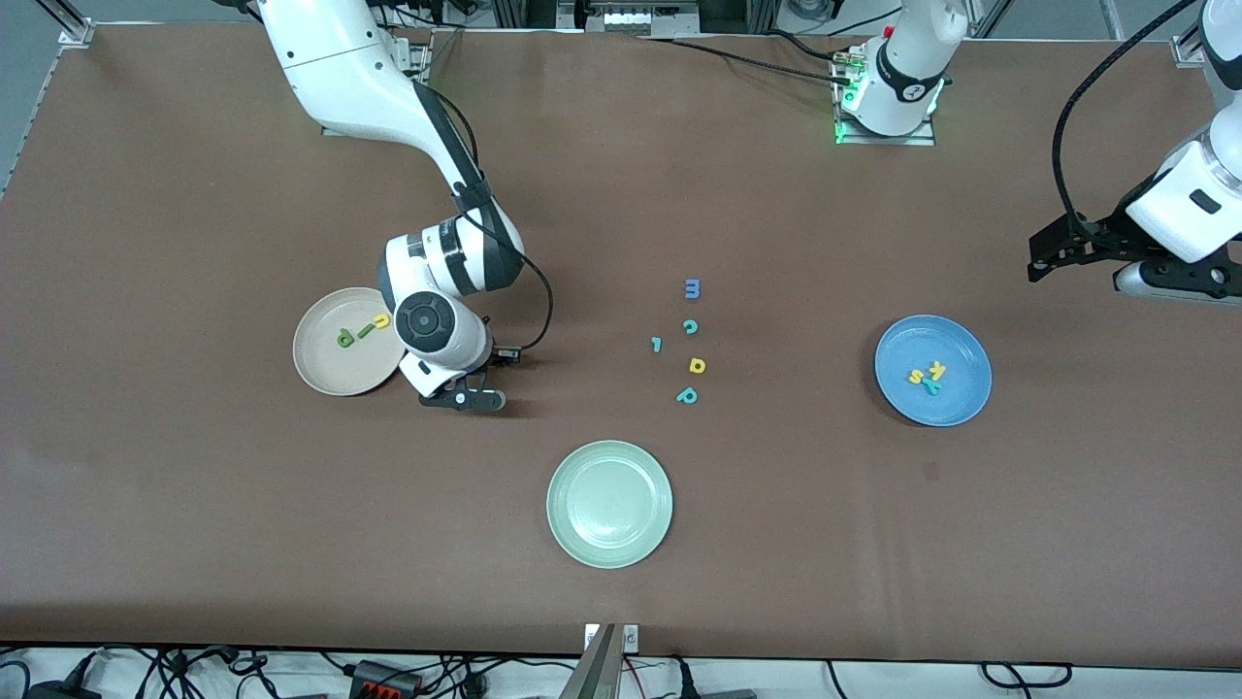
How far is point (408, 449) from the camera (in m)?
1.060
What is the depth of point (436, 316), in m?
0.735
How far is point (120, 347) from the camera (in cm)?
111.6
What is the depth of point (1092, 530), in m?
1.014
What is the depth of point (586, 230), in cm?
119.5
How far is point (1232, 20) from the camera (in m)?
0.451
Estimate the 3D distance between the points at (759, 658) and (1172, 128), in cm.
131.4
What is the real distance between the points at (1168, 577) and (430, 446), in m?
1.197
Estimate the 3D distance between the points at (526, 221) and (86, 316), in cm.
80.5
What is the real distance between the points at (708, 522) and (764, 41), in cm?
99.8
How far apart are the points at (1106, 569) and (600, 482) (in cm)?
81.0
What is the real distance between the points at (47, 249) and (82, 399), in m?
0.327
